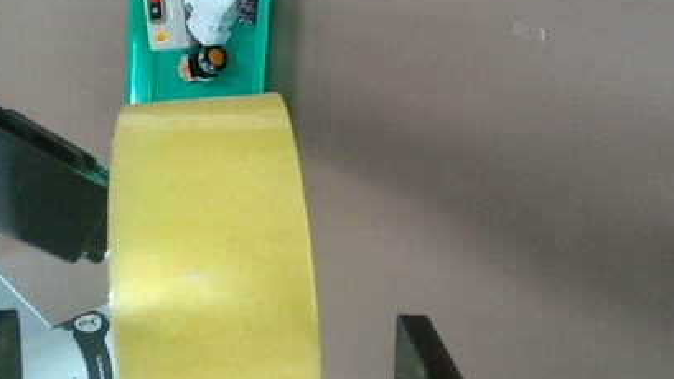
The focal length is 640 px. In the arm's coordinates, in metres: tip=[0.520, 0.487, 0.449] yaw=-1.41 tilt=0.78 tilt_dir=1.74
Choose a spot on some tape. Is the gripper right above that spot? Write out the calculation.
Tape: pixel (211, 276)
Spot straight below the gripper: (214, 328)
Gap right in the image ≈ 0.010 m
Gap up in the image ≈ 0.021 m
Image right, in the arm's axes = (cos(yaw), sin(yaw)) = (cos(-1.41), sin(-1.41)) = (0.160, -0.987)
Image up, in the arm's axes = (-sin(yaw), cos(yaw)) = (0.987, 0.160)
Move = gap right × image right + gap up × image up = 0.010 × (0.160, -0.987) + 0.021 × (0.987, 0.160) = (0.022, -0.007) m
Goal = tip + move = (0.520, 0.487) + (0.022, -0.007) = (0.542, 0.480) m
Length of the move = √(0.022² + (-0.007)²) = 0.023 m
Lined up (within 0.02 m)? 0.023 ≥ 0.02, so no
